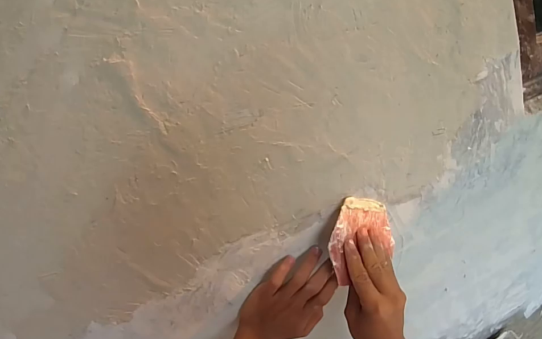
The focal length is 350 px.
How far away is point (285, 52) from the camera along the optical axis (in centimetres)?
31.1

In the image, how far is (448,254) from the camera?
19.70 inches

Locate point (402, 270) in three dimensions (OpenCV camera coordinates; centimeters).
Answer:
(20.1, 15.0, 48.9)

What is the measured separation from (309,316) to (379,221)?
0.151 metres

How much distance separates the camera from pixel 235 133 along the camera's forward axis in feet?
1.094

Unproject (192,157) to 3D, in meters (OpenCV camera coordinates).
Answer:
(-0.075, -0.012, 0.333)

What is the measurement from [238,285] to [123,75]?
11.22 inches

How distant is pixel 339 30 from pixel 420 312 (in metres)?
0.512

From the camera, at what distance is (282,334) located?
416mm

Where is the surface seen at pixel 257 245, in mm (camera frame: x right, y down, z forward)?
(-17, 88, 400)

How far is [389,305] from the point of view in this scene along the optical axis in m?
0.338

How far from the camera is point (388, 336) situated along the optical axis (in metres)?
0.337

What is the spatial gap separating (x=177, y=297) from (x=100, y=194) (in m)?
0.167

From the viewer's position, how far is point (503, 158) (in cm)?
43.6

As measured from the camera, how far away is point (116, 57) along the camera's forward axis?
0.272 meters

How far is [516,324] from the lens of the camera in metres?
0.770

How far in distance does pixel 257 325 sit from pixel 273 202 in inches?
6.33
